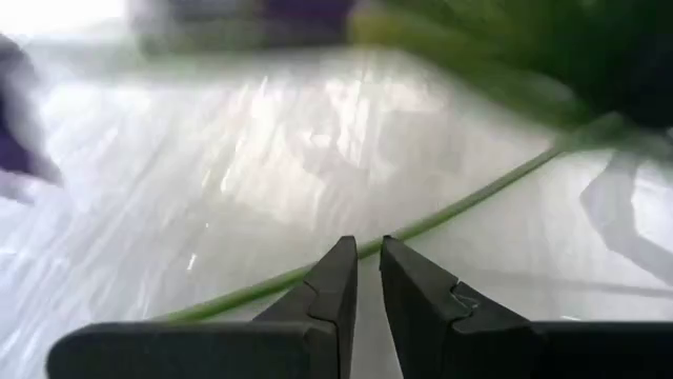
How far is point [348, 225] from me, looking through this camera? Round it. Don't use digits.
Answer:
five inches
Farther one, point [384, 210] or point [449, 283]?
Answer:
point [384, 210]
What's the straight distance from point [449, 283] over to point [365, 160]? Round it. Don't use digits.
Answer:
four inches
depth from camera for point [365, 160]
Round it. Don't use digits.
Answer:
six inches
